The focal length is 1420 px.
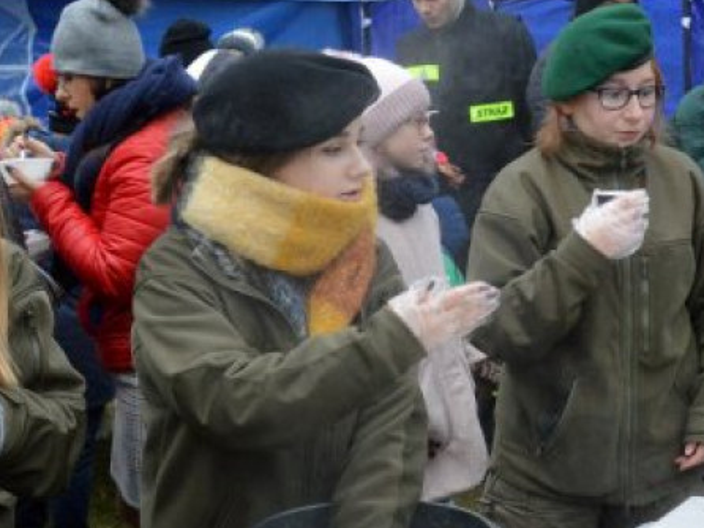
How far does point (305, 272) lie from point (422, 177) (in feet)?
4.49

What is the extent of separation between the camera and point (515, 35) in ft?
21.7

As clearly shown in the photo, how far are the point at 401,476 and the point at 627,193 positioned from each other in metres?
0.83

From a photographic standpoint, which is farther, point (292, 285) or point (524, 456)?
point (524, 456)

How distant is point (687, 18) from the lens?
34.3 ft

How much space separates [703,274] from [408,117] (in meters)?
0.92

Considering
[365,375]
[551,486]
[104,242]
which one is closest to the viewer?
[365,375]

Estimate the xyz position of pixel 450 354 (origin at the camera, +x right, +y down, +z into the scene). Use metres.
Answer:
(0.24, 0.22, 3.49)

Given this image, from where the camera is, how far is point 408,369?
2468mm

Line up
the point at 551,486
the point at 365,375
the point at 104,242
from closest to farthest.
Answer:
1. the point at 365,375
2. the point at 551,486
3. the point at 104,242

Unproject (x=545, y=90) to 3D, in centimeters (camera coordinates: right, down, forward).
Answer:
(46, -41, 341)

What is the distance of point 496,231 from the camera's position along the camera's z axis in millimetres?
3392

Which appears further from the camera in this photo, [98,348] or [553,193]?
[98,348]

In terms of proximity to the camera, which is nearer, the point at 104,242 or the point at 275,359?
the point at 275,359

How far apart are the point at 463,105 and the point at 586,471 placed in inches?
136

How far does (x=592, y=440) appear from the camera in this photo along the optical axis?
3270 millimetres

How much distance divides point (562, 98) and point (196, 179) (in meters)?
1.09

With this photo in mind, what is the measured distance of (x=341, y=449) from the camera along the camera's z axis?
8.88 feet

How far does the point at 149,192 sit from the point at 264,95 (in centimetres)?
184

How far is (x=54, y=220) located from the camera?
4639 millimetres

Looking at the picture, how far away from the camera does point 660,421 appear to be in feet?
10.8

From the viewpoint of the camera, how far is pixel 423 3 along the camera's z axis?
255 inches

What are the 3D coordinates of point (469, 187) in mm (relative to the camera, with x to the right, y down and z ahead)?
(548, -354, 6618)
